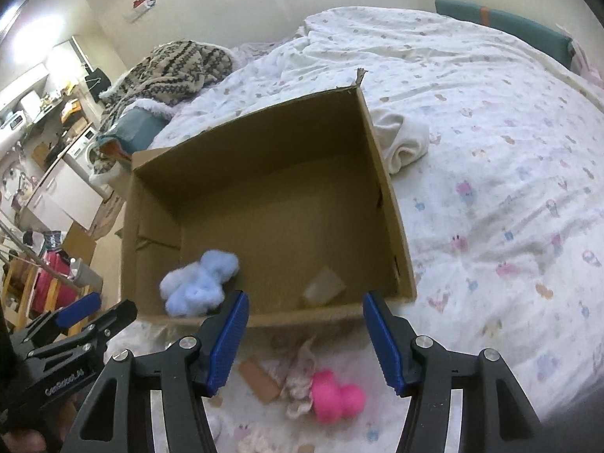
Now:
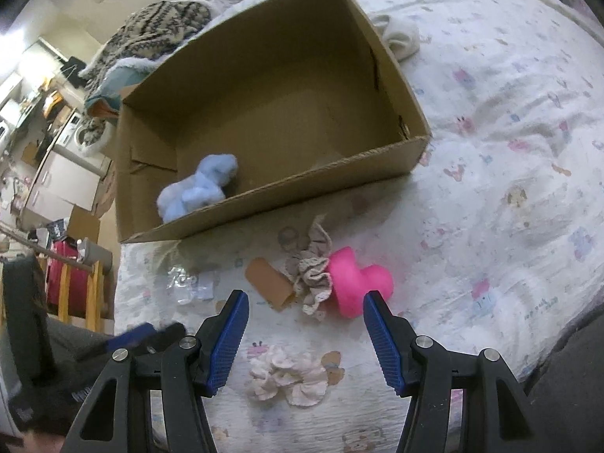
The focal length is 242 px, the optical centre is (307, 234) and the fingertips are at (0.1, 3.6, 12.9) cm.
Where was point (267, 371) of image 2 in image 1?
out of view
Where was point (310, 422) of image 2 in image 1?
out of view
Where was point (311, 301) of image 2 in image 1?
[293, 408]
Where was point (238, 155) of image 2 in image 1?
[240, 256]
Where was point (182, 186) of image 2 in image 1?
[185, 277]
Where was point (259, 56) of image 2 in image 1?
[270, 154]
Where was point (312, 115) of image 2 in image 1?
[314, 228]
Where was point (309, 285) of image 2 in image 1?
[293, 397]
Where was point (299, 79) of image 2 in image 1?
[307, 184]
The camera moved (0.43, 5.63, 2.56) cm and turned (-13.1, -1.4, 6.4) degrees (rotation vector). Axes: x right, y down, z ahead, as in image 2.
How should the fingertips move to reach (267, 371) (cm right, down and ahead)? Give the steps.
Match in image 1: out of view, so can't triangulate
Estimated depth ≈ 15.2 cm
Right of the camera ≈ -2.9 cm
Down from the camera ≈ 9.8 cm
From the fingertips = (right, down, depth) − fingertips = (-2.9, 9.8, 15.2) − (0.1, 3.6, 12.9) = (-3.0, 6.2, 2.3) cm
Would the fingertips close on that exact spot? no
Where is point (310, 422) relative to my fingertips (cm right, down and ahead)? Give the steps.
Match in image 1: out of view, so can't triangulate
Estimated depth ≈ 13.2 cm
Right of the camera ≈ 0.2 cm
Down from the camera ≈ 13.2 cm
From the fingertips = (right, down, depth) − fingertips = (0.2, 13.2, 13.2) − (0.1, 3.6, 12.9) = (0.1, 9.6, 0.3) cm
Would the fingertips close on that exact spot? no
